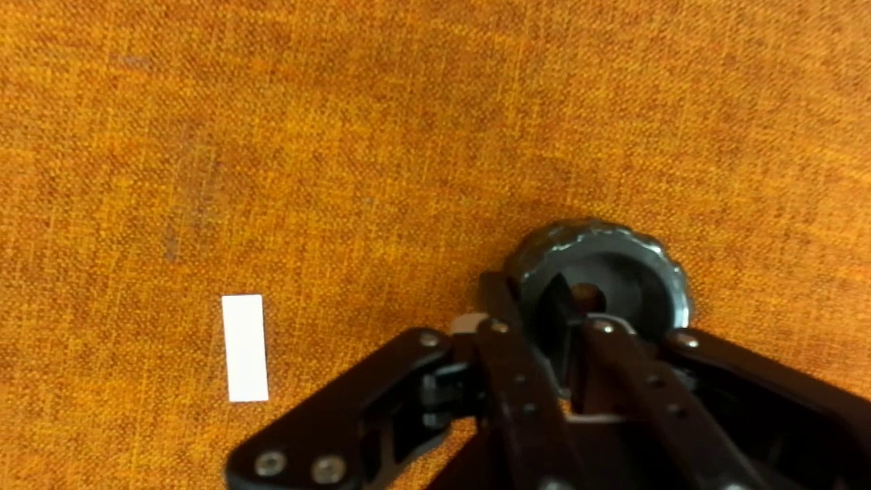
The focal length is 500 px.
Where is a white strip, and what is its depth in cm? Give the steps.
Location: (243, 307)
Edges: (241, 295), (248, 401)
Span in the image = sqrt((248 - 241)**2 + (401 - 295)**2) = 106 px
Real span ~ 3.8 cm
Distance = focal length * real span / span in the image = 500 * 3.8 / 106 = 17.9 cm
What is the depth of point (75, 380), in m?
0.174
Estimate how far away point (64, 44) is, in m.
0.166
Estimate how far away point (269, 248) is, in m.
0.176
